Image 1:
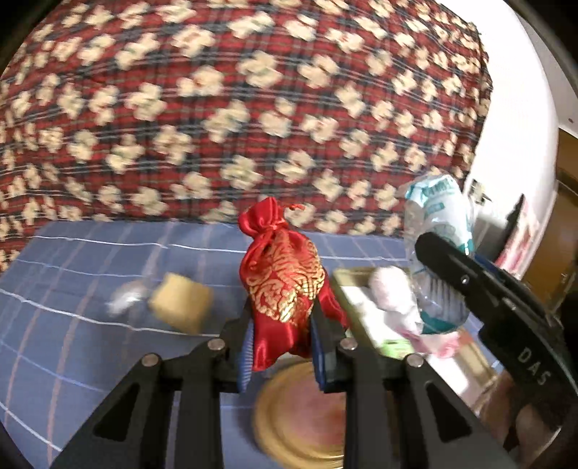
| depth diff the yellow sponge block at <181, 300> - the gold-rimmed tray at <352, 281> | -12.5 centimeters |
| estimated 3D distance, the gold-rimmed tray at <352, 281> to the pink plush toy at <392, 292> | 7.0 centimeters |
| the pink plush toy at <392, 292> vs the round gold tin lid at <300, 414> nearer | the round gold tin lid |
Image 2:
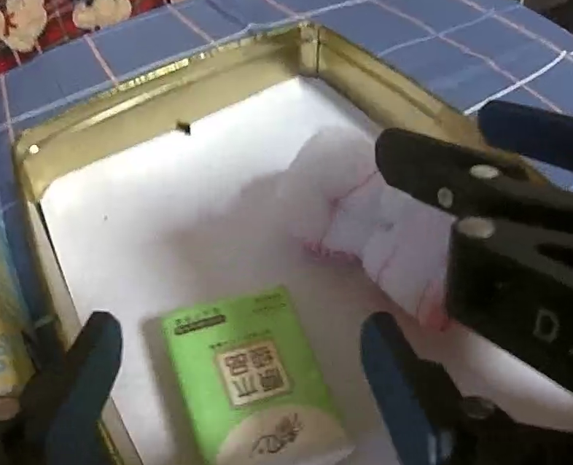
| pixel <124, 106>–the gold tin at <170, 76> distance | 3.1 centimeters |
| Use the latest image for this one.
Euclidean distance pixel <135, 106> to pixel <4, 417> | 19.5 centimeters |
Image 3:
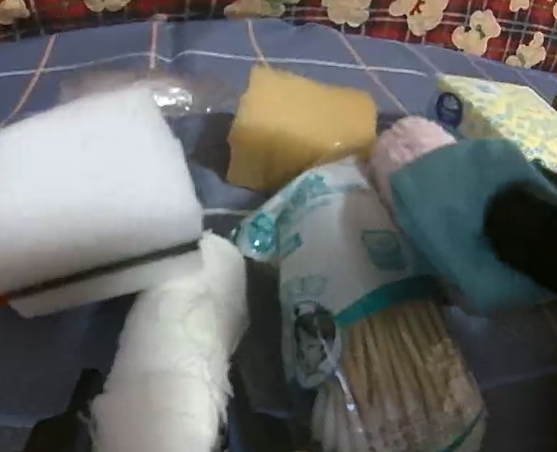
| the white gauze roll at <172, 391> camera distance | 8.9 centimeters |
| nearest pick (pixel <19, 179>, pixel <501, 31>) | pixel <19, 179> |
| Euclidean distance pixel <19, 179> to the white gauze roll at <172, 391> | 6.5 centimeters |
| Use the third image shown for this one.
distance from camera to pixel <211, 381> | 9.5 centimeters |
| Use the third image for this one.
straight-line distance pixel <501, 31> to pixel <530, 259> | 52.8 centimeters |
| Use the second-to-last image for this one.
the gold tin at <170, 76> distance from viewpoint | 23.1 centimeters |
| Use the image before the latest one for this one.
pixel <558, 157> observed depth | 13.0 centimeters |
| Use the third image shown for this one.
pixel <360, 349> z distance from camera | 11.4 centimeters |
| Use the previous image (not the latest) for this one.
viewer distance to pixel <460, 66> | 32.2 centimeters |
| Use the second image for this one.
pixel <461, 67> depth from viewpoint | 32.2 centimeters |
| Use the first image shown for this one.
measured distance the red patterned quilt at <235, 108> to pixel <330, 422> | 44.2 centimeters |
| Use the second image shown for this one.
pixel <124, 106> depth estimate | 22.4 centimeters |
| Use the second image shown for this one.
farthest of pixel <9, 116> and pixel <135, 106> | pixel <9, 116> |
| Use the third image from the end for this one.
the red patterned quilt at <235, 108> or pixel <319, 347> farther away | the red patterned quilt at <235, 108> |
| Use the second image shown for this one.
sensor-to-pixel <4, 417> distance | 6.7 centimeters |
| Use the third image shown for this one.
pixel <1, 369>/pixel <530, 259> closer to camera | pixel <530, 259> |
